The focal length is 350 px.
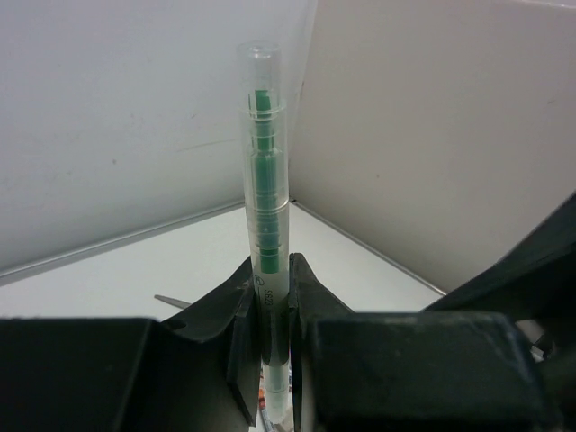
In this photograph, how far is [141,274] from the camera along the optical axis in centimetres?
60.1

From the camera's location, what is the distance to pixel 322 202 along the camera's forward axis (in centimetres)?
98.8

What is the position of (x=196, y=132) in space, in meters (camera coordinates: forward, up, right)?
(0.748, 0.187, -0.200)

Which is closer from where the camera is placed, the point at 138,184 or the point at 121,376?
the point at 121,376

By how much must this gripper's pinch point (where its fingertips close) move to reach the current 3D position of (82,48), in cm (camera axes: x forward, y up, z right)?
(37.1, 27.5, -30.6)

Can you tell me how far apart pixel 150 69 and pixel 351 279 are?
544 millimetres

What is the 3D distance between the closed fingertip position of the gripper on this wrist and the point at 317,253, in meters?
0.630

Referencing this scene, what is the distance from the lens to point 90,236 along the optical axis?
0.676m

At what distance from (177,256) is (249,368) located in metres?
0.599

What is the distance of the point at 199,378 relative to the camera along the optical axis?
54 millimetres

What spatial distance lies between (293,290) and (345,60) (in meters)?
0.840

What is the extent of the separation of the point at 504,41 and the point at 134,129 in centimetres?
68.1

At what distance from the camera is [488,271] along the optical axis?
0.139 meters

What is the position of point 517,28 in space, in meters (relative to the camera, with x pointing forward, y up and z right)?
(0.596, 0.330, 0.389)

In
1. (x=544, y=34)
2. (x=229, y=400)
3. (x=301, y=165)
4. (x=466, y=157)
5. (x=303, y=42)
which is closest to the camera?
(x=229, y=400)

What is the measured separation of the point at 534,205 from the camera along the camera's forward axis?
658 millimetres

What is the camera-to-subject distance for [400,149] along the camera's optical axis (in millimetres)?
799

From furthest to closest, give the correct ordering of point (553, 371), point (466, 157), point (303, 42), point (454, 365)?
point (303, 42) > point (466, 157) > point (553, 371) > point (454, 365)

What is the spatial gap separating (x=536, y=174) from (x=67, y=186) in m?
0.839

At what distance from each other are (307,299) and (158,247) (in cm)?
63.5

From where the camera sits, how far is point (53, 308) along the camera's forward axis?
50.3 cm

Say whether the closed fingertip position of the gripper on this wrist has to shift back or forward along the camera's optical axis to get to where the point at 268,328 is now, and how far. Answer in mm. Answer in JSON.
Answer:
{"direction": "back", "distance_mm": 36}

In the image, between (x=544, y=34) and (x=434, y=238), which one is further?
(x=434, y=238)

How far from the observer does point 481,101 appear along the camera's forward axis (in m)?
0.663

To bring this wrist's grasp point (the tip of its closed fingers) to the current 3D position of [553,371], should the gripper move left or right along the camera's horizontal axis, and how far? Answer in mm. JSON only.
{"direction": "right", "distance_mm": 90}

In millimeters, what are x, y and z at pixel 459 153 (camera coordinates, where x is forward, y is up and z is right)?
(717, 138, 347)

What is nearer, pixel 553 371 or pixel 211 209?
pixel 553 371
